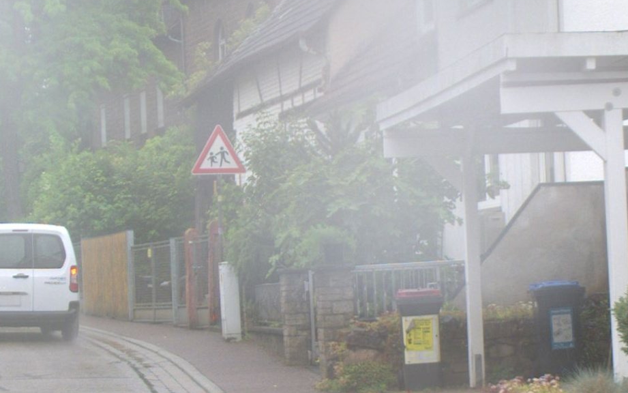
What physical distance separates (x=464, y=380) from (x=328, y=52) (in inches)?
779

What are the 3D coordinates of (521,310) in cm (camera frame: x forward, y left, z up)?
(2263, -200, -109)

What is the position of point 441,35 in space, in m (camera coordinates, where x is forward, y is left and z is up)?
(34.27, -1.86, 2.33)

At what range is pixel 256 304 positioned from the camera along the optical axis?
1275 inches

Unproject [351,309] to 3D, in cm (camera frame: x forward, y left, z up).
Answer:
(2278, -37, -109)

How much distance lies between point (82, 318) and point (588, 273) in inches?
533

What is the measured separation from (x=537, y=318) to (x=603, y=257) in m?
1.03

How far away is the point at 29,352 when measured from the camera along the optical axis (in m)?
30.5

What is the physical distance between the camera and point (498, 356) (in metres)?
21.3

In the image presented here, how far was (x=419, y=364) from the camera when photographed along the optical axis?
866 inches

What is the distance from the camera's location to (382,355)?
72.3 feet

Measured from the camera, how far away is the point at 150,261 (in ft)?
141

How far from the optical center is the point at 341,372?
22.9 metres

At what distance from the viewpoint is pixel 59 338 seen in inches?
1368

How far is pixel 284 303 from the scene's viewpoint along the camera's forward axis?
99.3ft
